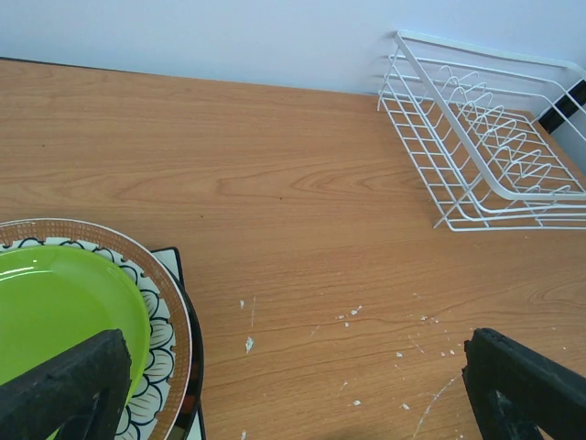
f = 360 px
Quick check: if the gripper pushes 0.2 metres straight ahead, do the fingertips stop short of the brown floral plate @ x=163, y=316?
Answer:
No.
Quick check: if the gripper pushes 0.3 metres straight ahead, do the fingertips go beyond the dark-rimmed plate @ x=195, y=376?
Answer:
Yes.
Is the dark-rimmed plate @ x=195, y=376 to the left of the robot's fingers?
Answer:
Yes.
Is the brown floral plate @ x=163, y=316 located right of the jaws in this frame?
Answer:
No.
